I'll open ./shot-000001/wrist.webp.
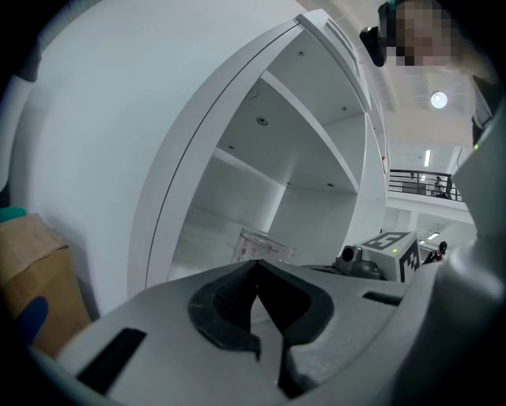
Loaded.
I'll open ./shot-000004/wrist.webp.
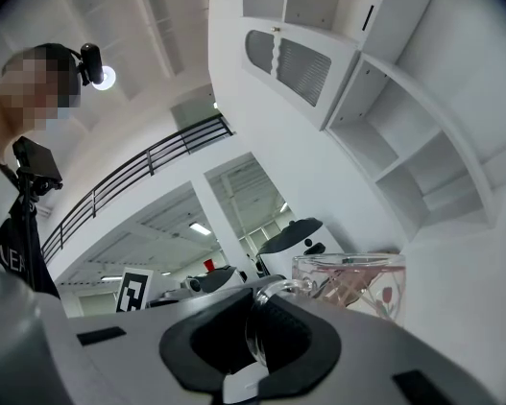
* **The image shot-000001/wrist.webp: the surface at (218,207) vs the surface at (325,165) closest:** surface at (325,165)
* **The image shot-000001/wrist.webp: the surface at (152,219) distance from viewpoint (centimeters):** 6.1
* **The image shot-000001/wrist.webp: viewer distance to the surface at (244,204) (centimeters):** 36.1
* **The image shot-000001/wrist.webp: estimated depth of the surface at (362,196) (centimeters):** 69.7
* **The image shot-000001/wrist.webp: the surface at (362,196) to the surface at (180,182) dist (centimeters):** 104.6
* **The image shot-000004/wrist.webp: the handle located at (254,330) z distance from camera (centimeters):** 8.5
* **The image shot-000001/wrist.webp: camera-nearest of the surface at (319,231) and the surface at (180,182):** surface at (180,182)
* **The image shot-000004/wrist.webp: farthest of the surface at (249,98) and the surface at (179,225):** surface at (179,225)
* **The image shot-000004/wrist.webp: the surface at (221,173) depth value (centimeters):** 226.6
